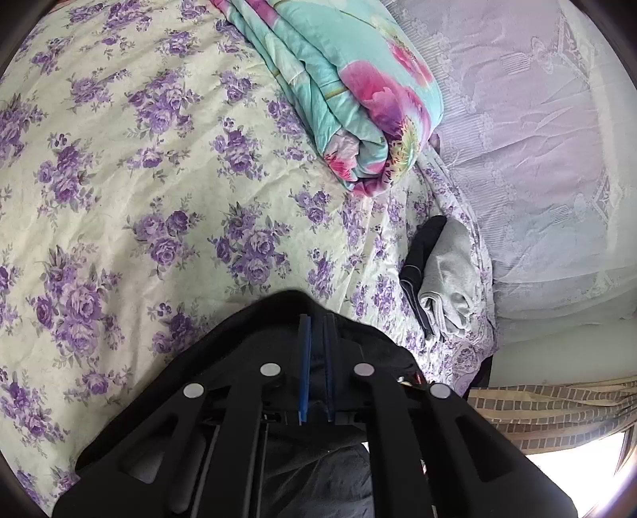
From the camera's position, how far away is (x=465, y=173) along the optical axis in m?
0.566

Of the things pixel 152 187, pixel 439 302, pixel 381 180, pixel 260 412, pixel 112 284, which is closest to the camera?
pixel 260 412

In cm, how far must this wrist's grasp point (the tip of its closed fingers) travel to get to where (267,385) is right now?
6.0

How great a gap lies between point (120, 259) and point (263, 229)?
0.126m

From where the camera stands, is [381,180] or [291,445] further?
[381,180]

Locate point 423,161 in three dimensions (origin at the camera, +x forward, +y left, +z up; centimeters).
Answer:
(52.1, -26.4, 24.7)

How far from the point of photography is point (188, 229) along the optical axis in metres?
0.165

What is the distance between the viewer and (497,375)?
83.6 cm

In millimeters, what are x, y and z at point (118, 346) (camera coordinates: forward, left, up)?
(118, 133, -57)

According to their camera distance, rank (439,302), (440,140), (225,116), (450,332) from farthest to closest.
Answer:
(440,140)
(450,332)
(439,302)
(225,116)

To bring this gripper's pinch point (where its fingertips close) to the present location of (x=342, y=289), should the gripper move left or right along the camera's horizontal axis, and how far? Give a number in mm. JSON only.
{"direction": "right", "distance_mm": 35}

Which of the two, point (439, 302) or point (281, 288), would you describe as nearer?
point (281, 288)

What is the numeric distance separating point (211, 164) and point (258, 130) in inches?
2.69

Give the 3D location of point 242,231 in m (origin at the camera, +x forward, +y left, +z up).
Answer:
(0.201, 0.062, 0.026)

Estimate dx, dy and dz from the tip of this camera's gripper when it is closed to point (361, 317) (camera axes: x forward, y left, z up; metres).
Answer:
(0.209, -0.066, -0.044)

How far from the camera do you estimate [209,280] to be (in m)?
0.177

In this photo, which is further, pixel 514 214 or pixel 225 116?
pixel 514 214

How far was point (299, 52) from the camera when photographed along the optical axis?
0.204 meters

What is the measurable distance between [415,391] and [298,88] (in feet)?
0.983

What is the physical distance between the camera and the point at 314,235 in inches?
10.18

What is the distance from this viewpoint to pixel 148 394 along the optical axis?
12.4 cm

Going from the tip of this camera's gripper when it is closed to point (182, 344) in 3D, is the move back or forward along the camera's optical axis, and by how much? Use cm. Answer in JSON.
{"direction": "forward", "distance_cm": 2.5}

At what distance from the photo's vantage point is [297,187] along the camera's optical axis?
24.8cm

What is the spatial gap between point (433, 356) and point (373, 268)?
43.2 centimetres

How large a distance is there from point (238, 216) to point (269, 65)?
0.198 metres

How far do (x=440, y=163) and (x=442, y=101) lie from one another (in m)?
0.178

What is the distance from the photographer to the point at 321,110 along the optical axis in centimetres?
24.0
